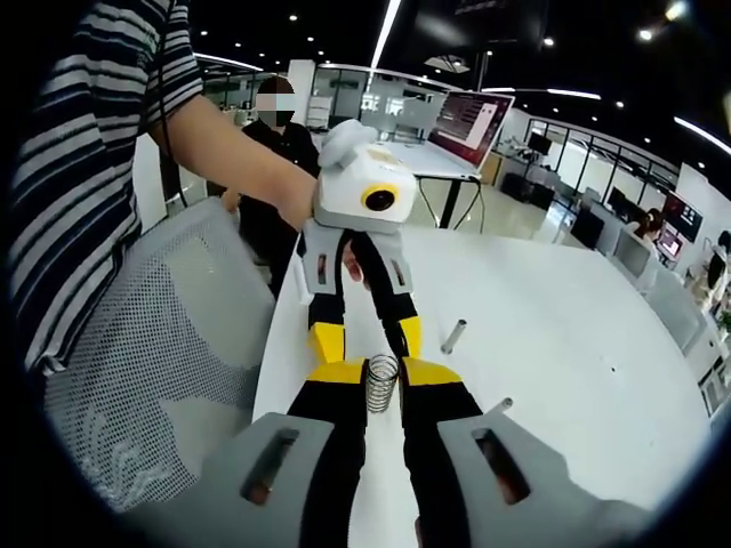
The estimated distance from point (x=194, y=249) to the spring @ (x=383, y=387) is 229mm.
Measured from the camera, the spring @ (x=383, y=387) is 115mm away.
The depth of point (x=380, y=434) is 205mm.
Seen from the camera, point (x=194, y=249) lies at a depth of 204mm.
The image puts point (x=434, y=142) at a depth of 795mm.
